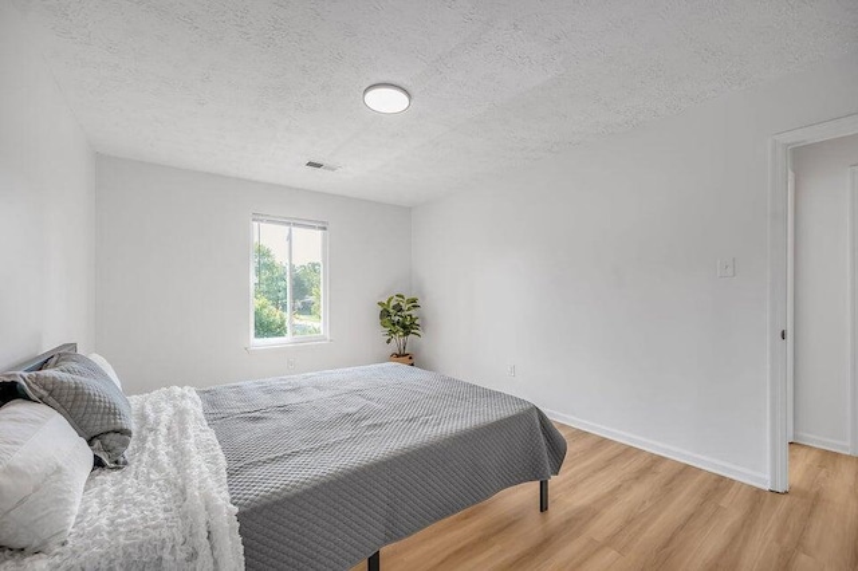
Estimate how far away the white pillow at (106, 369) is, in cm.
202.0
